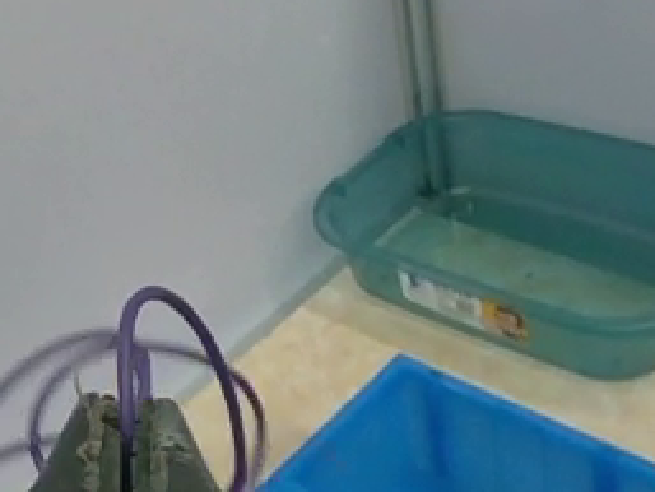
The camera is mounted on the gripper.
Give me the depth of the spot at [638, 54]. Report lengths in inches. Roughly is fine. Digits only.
40
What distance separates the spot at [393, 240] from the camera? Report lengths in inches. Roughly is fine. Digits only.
45
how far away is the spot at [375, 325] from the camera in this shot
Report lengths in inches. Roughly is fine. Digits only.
41
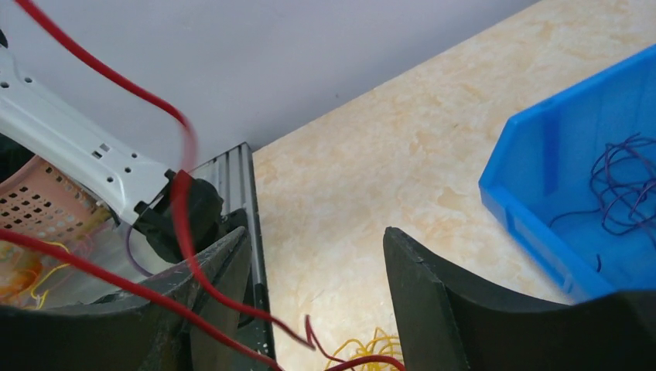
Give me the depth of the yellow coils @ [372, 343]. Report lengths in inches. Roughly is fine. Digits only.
12
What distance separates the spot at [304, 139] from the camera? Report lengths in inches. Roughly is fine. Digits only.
24
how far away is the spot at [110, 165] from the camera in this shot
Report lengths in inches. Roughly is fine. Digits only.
13
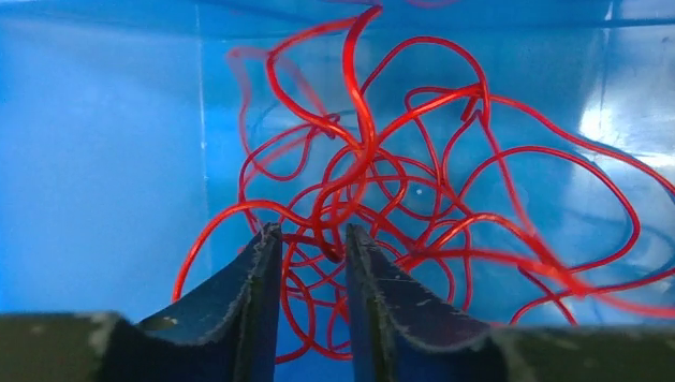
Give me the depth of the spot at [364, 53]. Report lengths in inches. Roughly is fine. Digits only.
7
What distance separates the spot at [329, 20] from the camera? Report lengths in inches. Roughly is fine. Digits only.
7
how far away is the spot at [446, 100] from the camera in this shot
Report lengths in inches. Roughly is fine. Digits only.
7
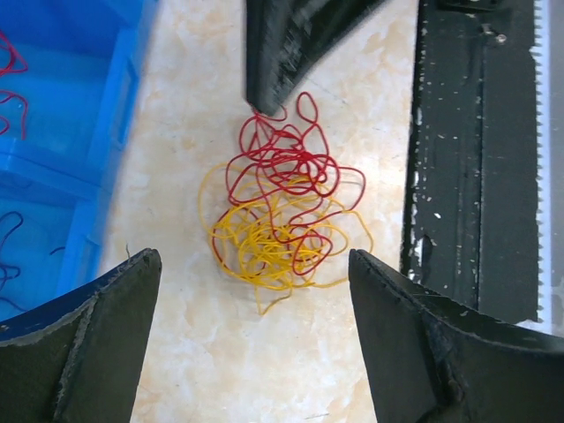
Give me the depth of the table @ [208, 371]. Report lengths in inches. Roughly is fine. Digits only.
13
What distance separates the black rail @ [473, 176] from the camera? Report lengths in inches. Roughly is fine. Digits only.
15
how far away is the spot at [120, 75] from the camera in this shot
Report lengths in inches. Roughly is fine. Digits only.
12
